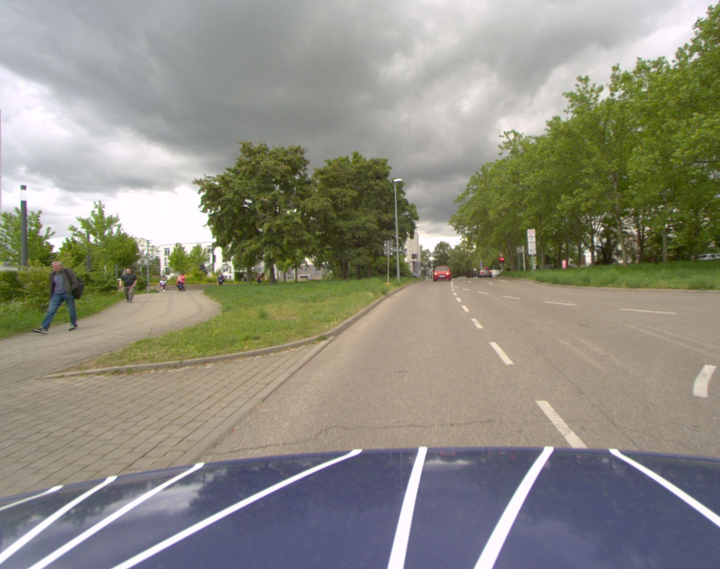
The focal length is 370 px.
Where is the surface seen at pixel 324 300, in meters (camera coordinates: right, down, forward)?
(-1.25, 0.59, 15.58)

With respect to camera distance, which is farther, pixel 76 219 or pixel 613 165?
pixel 76 219

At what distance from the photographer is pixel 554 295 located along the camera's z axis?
1537cm

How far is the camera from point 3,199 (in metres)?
74.3

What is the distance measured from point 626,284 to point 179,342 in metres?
16.7

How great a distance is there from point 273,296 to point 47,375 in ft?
39.1

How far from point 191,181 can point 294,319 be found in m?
16.7

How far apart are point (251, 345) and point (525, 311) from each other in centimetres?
800

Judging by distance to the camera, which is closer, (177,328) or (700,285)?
(177,328)

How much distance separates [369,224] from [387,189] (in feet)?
11.2

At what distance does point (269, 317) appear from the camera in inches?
409

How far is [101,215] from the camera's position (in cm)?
2968

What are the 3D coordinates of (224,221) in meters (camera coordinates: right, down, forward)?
(-8.31, -4.08, 25.37)

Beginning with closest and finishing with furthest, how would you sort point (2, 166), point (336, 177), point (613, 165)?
point (613, 165) → point (336, 177) → point (2, 166)

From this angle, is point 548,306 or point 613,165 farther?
point 613,165

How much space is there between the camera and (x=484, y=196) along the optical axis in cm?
3993

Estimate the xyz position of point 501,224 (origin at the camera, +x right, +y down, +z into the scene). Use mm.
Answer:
(16225, -6738, 39778)

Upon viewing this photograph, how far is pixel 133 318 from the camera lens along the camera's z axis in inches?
559

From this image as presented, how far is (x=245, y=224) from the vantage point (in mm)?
26933

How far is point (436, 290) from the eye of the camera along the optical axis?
20959 mm

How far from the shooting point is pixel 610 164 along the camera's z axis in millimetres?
21509

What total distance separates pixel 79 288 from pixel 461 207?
40.2 m

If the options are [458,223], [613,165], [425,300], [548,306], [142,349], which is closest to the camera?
[142,349]
